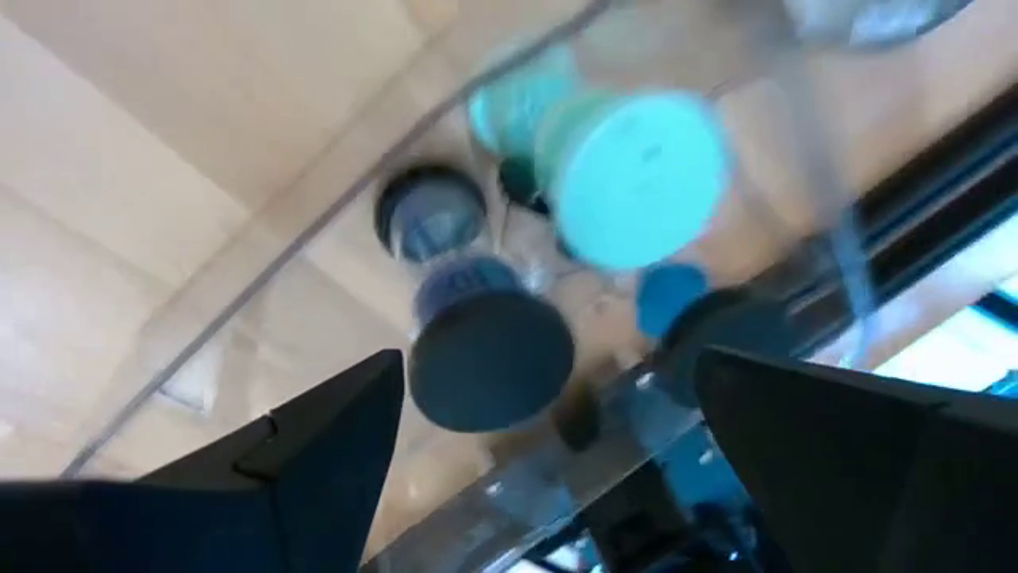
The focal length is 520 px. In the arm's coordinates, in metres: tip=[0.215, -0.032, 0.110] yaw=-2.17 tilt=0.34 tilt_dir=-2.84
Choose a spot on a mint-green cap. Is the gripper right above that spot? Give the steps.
Mint-green cap: pixel (632, 175)
Where the gripper would land: (516, 294)
Offset right in the picture ~ 0.026 m
Offset up in the picture ~ 0.031 m
Picture right, in the arm's axes = (cos(yaw), sin(yaw)) = (cos(-2.17), sin(-2.17)) = (-0.564, -0.826)
Picture up, in the arm's axes = (-sin(yaw), cos(yaw)) = (0.826, -0.564)
Move = offset right * picture right + offset up * picture up = 0.026 * (-0.564, -0.826) + 0.031 * (0.826, -0.564) = (0.011, -0.039) m
New position = tip + move = (0.215, -0.032) + (0.011, -0.039) = (0.226, -0.071) m
Distance to move = sqrt(0.011**2 + (-0.039)**2) = 0.041 m
Lined up (within 0.02 m)? 0.041 >= 0.02, so no
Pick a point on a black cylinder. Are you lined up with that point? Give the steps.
Black cylinder: pixel (489, 358)
Where the gripper would land: (516, 294)
Offset right in the picture ~ -0.008 m
Offset up in the picture ~ -0.016 m
Picture right, in the arm's axes = (cos(yaw), sin(yaw)) = (cos(-2.17), sin(-2.17)) = (-0.564, -0.826)
Picture up, in the arm's axes = (-sin(yaw), cos(yaw)) = (0.826, -0.564)
Move = offset right * picture right + offset up * picture up = -0.008 * (-0.564, -0.826) + (-0.016) * (0.826, -0.564) = (-0.009, 0.016) m
New position = tip + move = (0.215, -0.032) + (-0.009, 0.016) = (0.206, -0.016) m
Distance to move = sqrt((-0.009)**2 + 0.016**2) = 0.018 m
Lined up (within 0.02 m)? 0.018 < 0.02, so yes
